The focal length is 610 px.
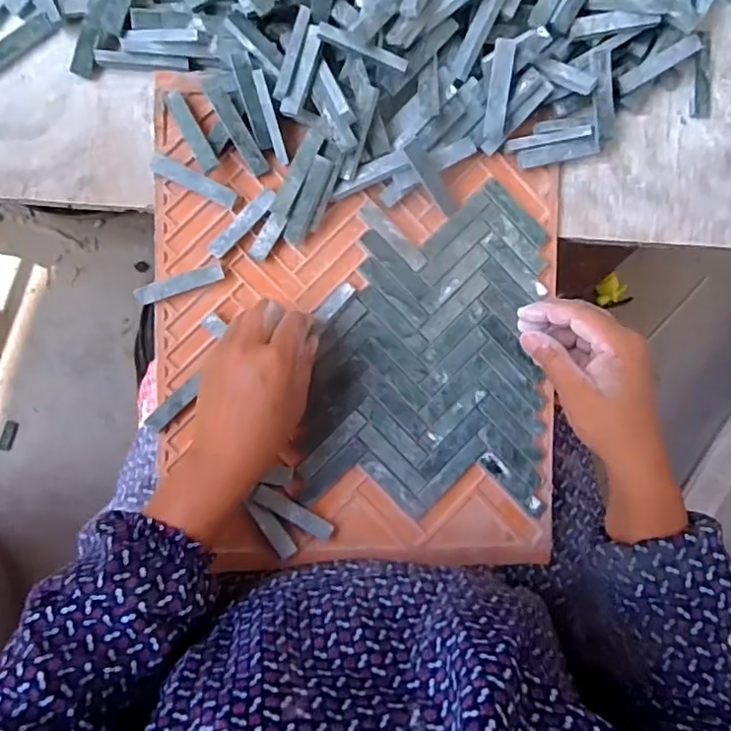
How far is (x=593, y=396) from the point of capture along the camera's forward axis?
38.0 centimetres

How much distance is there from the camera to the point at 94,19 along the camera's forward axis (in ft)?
1.380

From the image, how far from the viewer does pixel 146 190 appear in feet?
1.469

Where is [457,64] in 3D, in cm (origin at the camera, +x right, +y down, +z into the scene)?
(6.6, -21.6, 43.4)

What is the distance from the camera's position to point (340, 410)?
0.459 m

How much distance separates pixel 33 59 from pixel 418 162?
0.285 metres

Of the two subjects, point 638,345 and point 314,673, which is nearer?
point 314,673

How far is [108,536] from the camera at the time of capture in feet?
1.186

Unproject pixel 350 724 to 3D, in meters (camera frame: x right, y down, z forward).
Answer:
(-0.007, 0.166, 0.280)

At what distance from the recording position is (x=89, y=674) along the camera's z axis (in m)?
0.335

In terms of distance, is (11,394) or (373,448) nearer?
(373,448)

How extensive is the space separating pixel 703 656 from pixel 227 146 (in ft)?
1.517

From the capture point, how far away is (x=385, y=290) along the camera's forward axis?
0.458 meters

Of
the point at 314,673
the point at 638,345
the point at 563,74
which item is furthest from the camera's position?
the point at 563,74

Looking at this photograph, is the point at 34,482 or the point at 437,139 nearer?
the point at 437,139

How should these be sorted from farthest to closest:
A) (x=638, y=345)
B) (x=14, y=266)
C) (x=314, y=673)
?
(x=14, y=266) → (x=638, y=345) → (x=314, y=673)

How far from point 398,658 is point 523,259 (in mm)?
294

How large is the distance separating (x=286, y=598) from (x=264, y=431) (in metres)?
0.107

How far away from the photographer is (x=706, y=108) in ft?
1.545

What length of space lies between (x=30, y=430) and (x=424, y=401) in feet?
2.352

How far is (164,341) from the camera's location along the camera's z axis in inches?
17.83

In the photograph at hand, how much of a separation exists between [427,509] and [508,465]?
7.2 cm

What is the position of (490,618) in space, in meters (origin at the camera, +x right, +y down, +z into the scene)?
(0.067, 0.135, 0.325)
